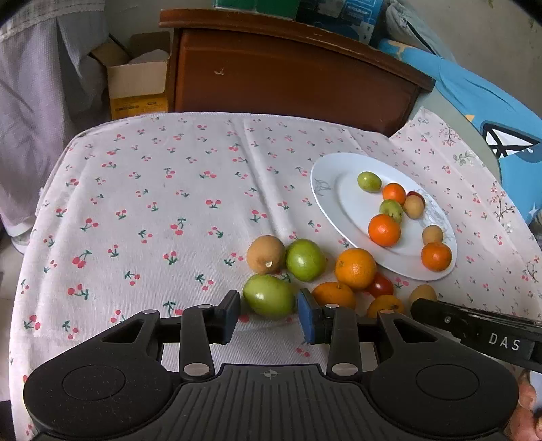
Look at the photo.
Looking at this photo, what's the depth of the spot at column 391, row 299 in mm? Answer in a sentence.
The distance between the lens and the spot at column 391, row 299 is 169 millimetres.
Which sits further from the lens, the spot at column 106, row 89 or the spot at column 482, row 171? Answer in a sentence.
Depth comparison of the spot at column 482, row 171 and the spot at column 106, row 89: the farther is the spot at column 106, row 89.
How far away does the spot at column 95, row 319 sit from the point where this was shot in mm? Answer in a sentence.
The spot at column 95, row 319 lies at roughly 130 millimetres from the camera.
